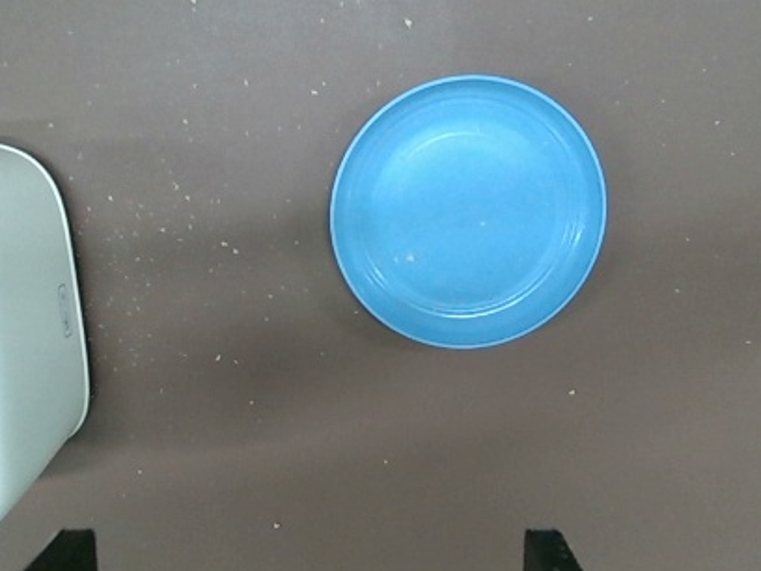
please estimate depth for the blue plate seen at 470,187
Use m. 0.529 m.
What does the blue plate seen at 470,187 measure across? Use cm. 19.9 cm.
